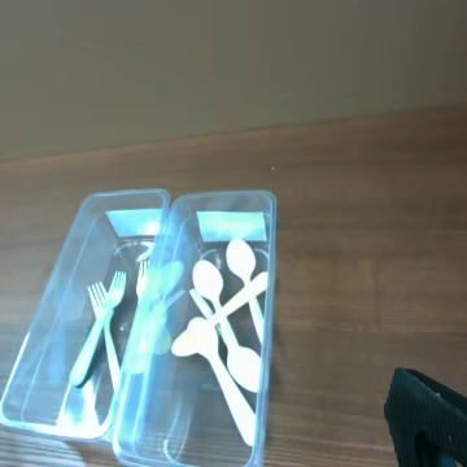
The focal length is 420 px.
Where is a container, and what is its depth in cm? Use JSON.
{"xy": [64, 410], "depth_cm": 51.0}
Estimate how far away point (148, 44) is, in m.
0.650
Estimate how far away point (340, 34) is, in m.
0.594
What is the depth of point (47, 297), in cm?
50.8
